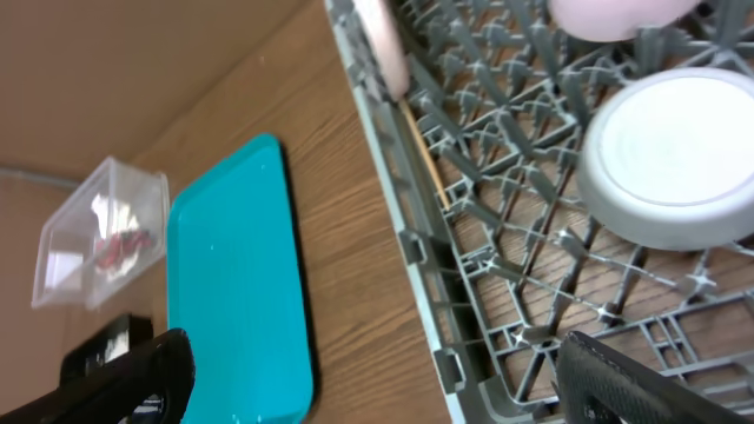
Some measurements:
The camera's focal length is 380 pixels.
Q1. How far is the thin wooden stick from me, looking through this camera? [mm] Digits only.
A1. 421

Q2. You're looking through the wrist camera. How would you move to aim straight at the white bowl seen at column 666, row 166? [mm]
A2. 173 right / 1 up

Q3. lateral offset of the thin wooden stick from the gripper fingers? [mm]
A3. 43 right

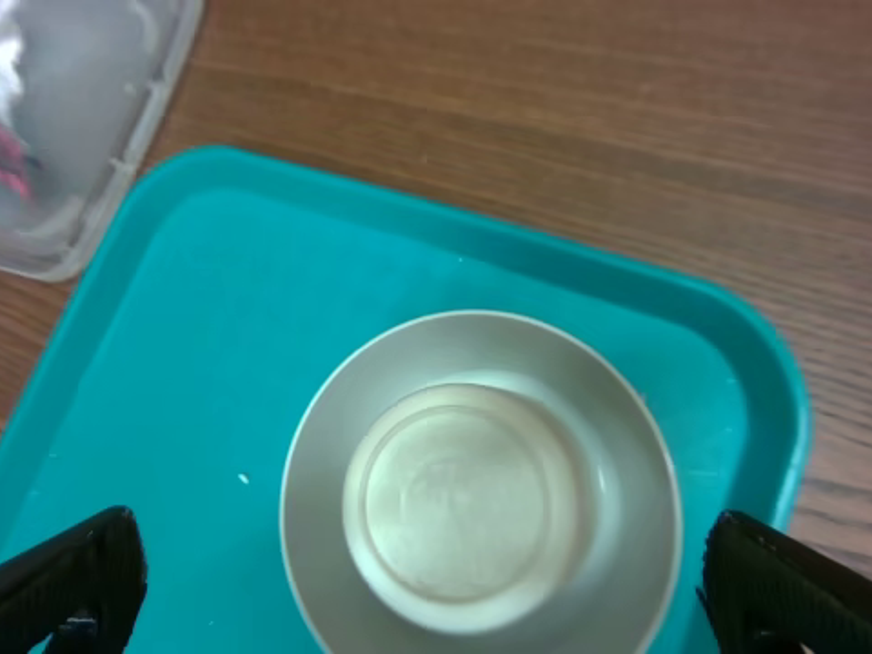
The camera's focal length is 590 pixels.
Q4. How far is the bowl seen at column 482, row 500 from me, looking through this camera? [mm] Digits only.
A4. 213

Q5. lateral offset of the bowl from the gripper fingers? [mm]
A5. 21 right

